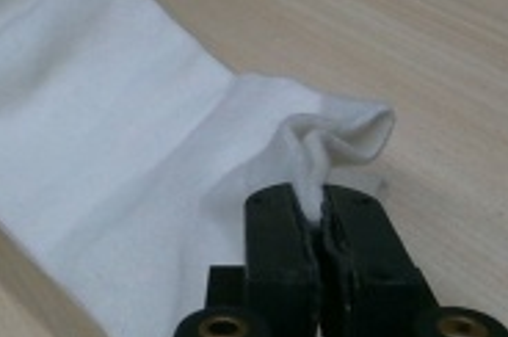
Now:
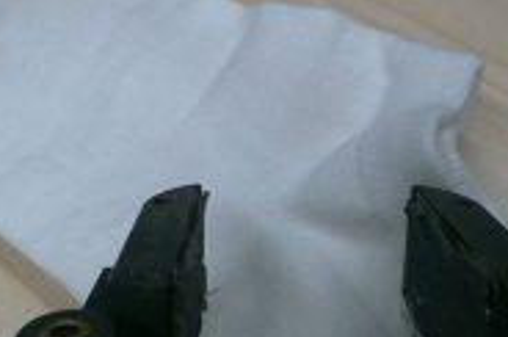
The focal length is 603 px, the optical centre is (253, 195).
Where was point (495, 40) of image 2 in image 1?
out of view
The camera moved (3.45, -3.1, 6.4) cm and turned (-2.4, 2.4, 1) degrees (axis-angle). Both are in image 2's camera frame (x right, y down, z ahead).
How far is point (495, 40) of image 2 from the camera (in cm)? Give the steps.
Same point in image 1: out of view, so can't triangulate
Depth by eye ≈ 14.4 cm
